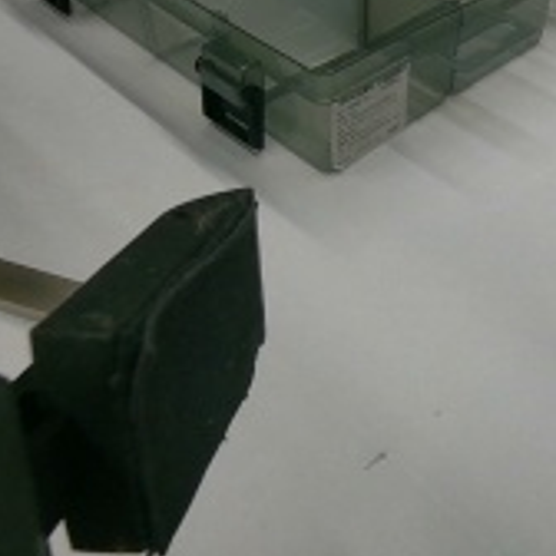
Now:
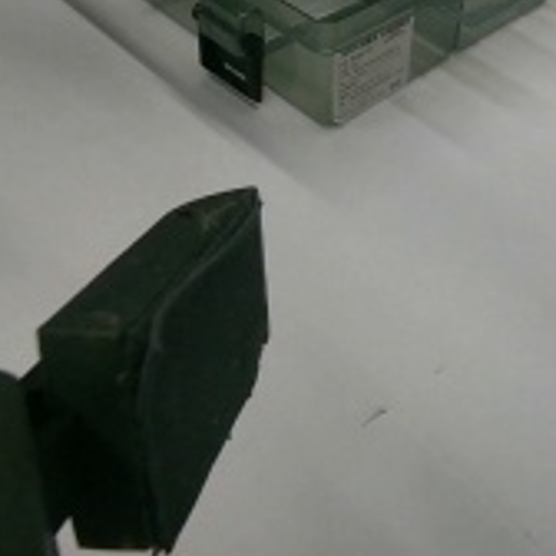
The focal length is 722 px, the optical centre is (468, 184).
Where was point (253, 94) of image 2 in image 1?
[255, 142]
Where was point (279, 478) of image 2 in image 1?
[283, 524]
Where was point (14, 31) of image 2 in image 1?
[23, 86]
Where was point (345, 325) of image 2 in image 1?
[347, 370]
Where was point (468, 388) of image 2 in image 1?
[468, 430]
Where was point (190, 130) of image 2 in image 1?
[193, 179]
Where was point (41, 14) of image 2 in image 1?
[49, 69]
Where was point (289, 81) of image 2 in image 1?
[289, 128]
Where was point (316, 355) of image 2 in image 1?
[318, 400]
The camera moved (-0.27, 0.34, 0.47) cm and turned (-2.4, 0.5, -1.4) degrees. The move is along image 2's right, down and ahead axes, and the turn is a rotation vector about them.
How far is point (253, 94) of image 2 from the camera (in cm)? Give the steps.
Same point in image 1: (255, 142)
Lens distortion: small
Without the rotation = (255, 142) rotated by (2.4, -0.5, 1.4) degrees = (249, 106)
Parallax in y = 106 - 94 = 12 px
Pixels from centre = 106 - 184 = -78 px
Depth = (focal length * move down - pixels from centre * move ahead) / parallax = (722 * 0.34 - (-78) * 0.47) / 12 = (245.48 - (-36.66)) / 12 = 282.14 / 12 = 23.5 cm
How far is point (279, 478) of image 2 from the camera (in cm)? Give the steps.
Same point in image 1: (283, 524)
Lens distortion: small
Without the rotation = (283, 524) rotated by (2.4, -0.5, 1.4) degrees = (272, 484)
Parallax in x = 272 - 279 = -7 px, too small to triangulate
Depth ≈ 15.1 cm
